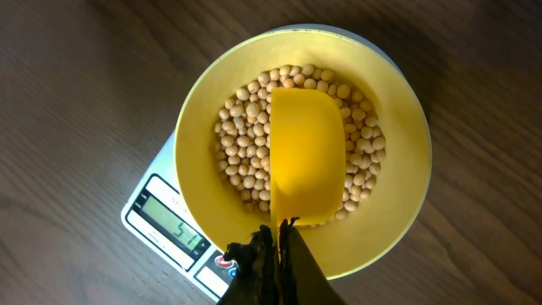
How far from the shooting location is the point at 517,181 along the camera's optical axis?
0.199 m

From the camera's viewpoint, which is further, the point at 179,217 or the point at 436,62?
the point at 179,217

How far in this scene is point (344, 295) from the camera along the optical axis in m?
0.231

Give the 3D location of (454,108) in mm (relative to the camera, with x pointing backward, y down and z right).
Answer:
(-196, -30, 127)

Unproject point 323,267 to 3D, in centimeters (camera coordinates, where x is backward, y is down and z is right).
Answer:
(-14.4, 5.8, 2.7)

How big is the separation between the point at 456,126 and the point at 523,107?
0.042 meters

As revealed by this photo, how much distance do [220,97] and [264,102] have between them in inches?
1.01

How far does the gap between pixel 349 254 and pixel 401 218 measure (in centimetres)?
3.2

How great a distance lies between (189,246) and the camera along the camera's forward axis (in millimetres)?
222

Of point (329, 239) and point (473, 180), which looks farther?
point (473, 180)

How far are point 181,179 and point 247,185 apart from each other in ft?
0.135

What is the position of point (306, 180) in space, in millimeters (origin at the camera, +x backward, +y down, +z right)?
(-114, 11, 14)

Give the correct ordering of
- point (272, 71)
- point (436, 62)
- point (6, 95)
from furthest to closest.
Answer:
1. point (6, 95)
2. point (436, 62)
3. point (272, 71)

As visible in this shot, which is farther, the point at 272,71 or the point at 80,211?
the point at 80,211

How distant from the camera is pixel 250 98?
6.37 inches

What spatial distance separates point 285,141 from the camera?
0.115 meters

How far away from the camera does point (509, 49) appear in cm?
18.6

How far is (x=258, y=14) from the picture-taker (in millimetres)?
202

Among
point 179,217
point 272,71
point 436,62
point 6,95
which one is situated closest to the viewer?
point 272,71

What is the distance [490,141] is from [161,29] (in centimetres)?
25.2

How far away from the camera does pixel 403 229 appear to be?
128 millimetres

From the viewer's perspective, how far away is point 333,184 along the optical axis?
118 mm
